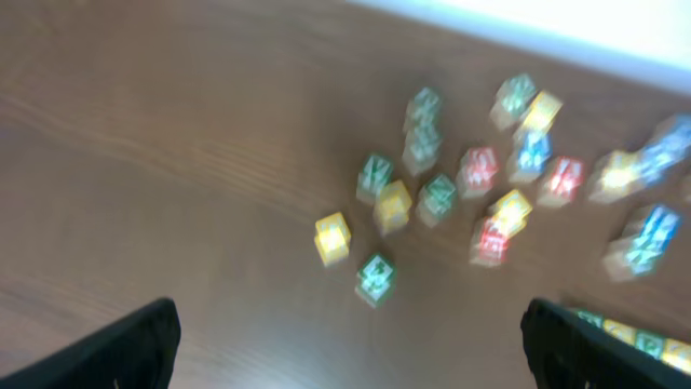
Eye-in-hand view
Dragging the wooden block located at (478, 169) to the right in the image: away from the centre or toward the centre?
away from the centre
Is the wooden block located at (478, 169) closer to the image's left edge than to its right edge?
no
